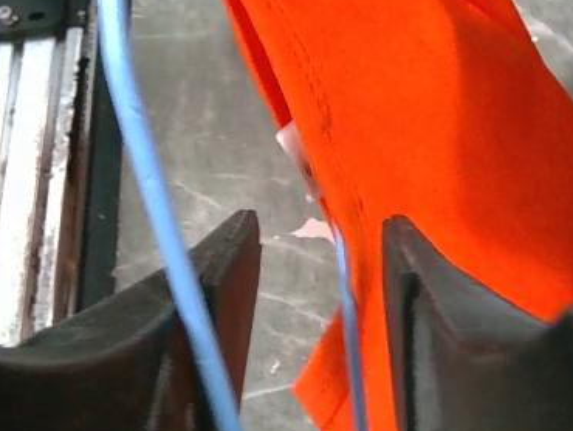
camera-to-point (528,24) distance (mm): 356
camera range gap point (253,140) over point (178,366) (mm): 279
camera depth of point (56,278) (mm): 371
depth reading for point (92,324) (mm): 86
range to point (8,312) (mm): 367
depth reading for point (17,278) (mm): 372
